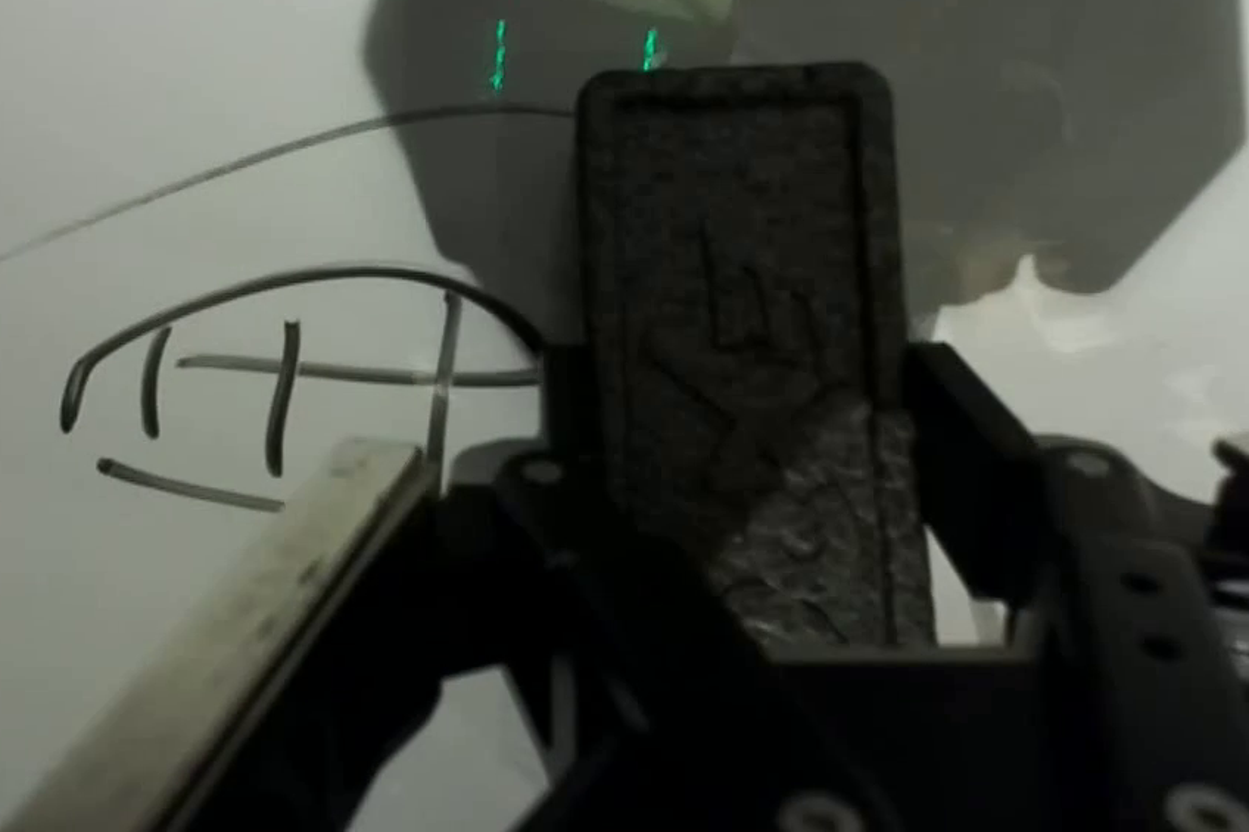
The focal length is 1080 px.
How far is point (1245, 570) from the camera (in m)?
0.115
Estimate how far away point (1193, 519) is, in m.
0.124
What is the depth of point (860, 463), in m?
0.151
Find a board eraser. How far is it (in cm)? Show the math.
Location: (735, 258)
Edge pixels: (594, 371), (905, 345)
Span in pixels = √((905 − 594)² + (371 − 345)²) = 312 px
True span ≈ 4.5 cm
Distance from the camera = focal length × true span / span in pixels = 1080 × 4.5 / 312 = 15.6 cm
